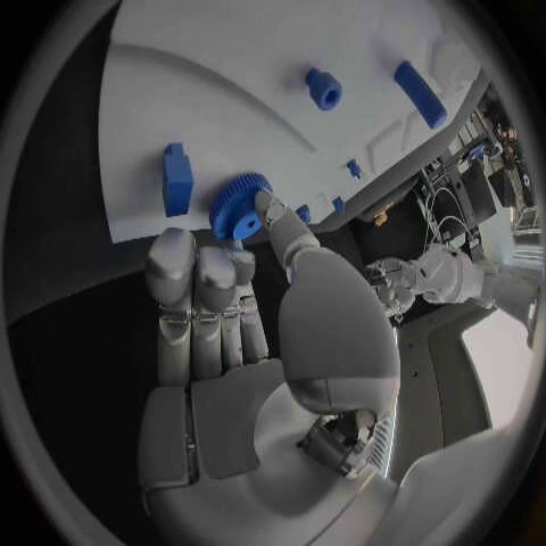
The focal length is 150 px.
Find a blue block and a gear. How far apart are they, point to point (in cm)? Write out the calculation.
Blue block: pixel (176, 178), depth ≈ 5.5 cm
Gear: pixel (237, 207), depth ≈ 12.7 cm
Offset across the image ≈ 1.8 cm
Depth offset = 12.7 − 5.5 = 7.2 cm
Distance = √(offset across the image² + depth offset²) = √(1.8² + 7.2²) = 7.4 cm
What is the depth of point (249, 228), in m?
0.146
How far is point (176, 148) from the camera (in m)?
0.060
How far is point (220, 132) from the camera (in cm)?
7.0
